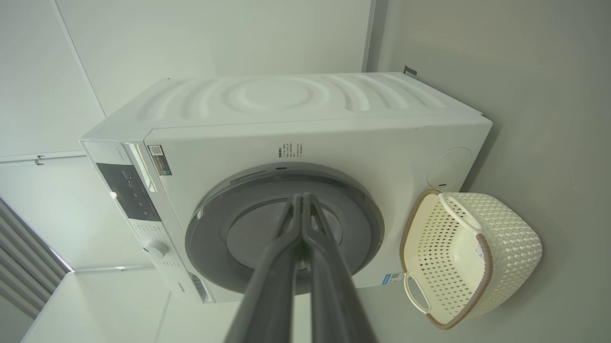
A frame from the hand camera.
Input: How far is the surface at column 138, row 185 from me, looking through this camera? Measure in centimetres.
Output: 44.2
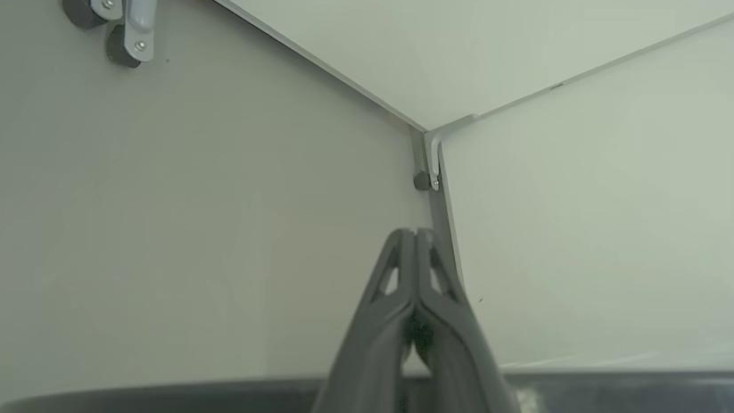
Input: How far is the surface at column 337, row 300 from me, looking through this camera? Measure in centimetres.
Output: 84.4
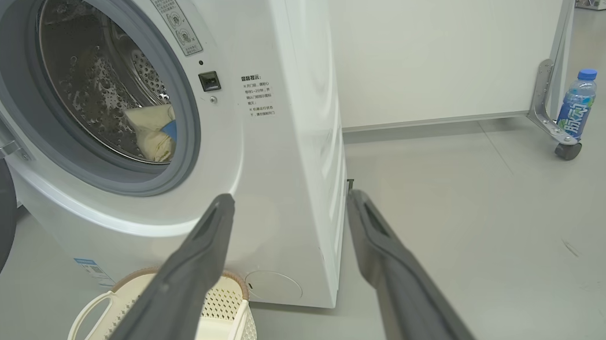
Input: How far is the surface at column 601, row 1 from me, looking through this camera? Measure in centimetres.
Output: 189.6
